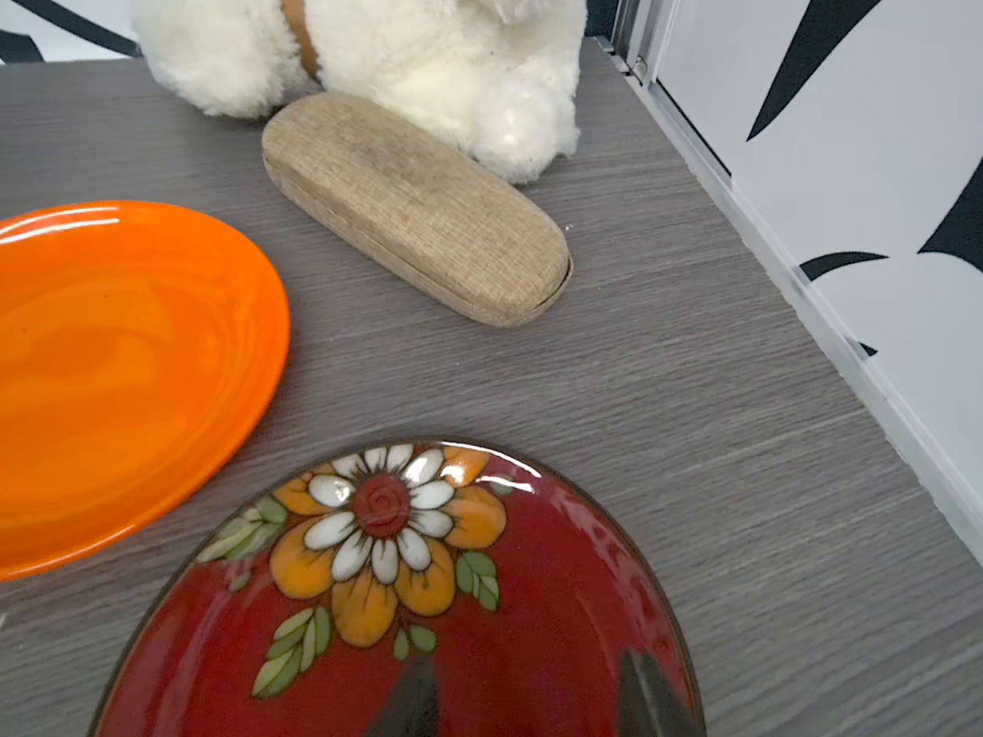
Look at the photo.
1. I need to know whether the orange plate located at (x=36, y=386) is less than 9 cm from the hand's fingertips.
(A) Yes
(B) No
B
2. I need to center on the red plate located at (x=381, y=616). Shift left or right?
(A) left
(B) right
A
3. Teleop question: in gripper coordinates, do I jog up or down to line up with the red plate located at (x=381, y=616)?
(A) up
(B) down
B
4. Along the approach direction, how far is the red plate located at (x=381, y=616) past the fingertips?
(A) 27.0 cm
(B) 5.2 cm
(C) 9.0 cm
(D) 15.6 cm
B
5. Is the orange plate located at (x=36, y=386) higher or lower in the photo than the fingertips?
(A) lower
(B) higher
B
